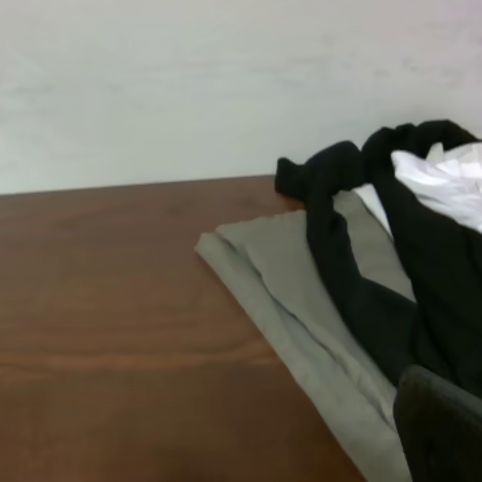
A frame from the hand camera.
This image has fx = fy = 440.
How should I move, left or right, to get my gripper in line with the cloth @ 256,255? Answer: Right.
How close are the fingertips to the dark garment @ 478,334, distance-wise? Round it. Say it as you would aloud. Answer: Twenty-nine centimetres.
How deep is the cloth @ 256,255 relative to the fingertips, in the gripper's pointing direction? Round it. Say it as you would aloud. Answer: Twenty-nine centimetres.
